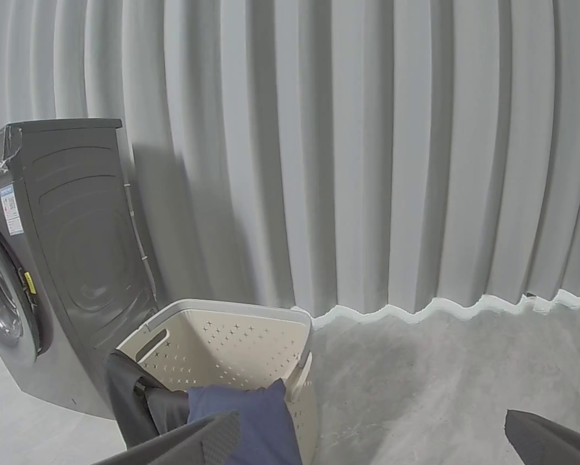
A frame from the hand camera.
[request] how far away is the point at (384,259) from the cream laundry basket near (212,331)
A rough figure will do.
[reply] 679 millimetres.
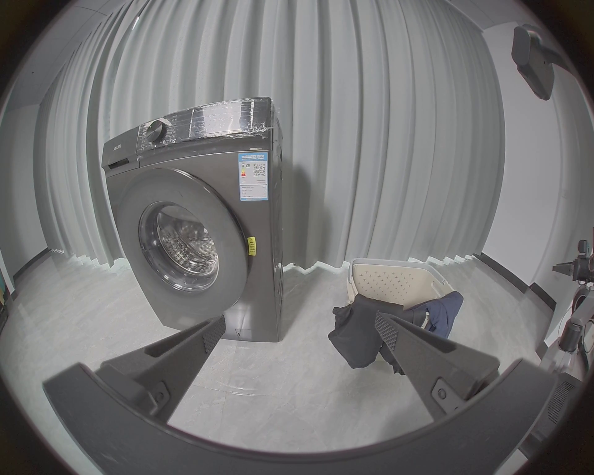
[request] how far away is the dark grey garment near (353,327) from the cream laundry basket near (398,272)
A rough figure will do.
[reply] 345 millimetres.
